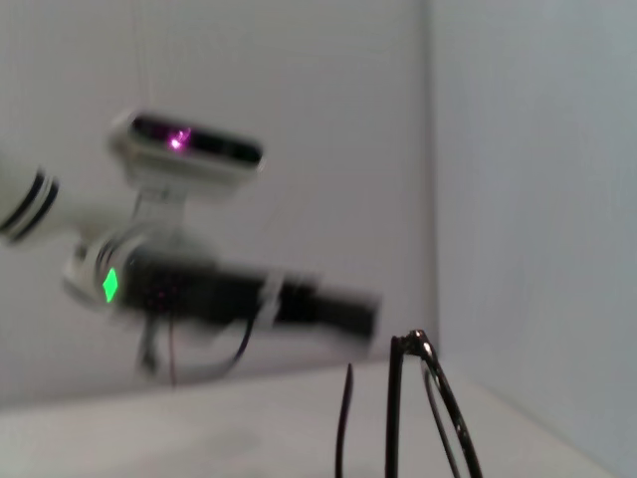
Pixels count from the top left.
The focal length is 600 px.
Estimate depth: the spot at pixel (246, 211). Tell me briefly.
=> Estimated at 76.0 centimeters.
Find the real distance, not the image one, between the spot at pixel (434, 423) and the spot at pixel (177, 32). Tell me briefly.
=> About 53.8 centimeters, straight-line.
Is the spot at pixel (434, 423) more in the foreground than the spot at pixel (336, 209)?
=> Yes.
Range to the spot at pixel (619, 447)? Tell me briefly.
=> Close to 55.2 centimeters.
how far between the spot at pixel (368, 26) and the spot at pixel (507, 308)
Tell me briefly.
=> Best guess: 39.0 centimeters.
What's the range from the camera to the spot at pixel (507, 308)? Tell me briefly.
=> The depth is 69.5 centimeters.
